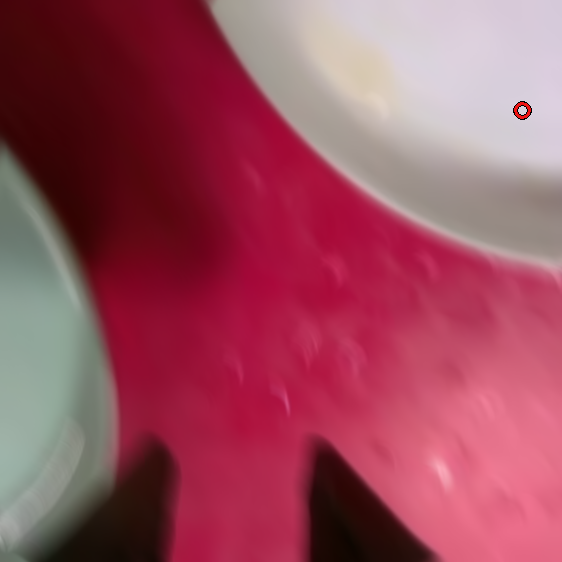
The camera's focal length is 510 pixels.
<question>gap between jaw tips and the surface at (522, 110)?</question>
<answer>Distance from the claw tips to the surface at (522, 110) is estimated at 0.094 metres.</answer>
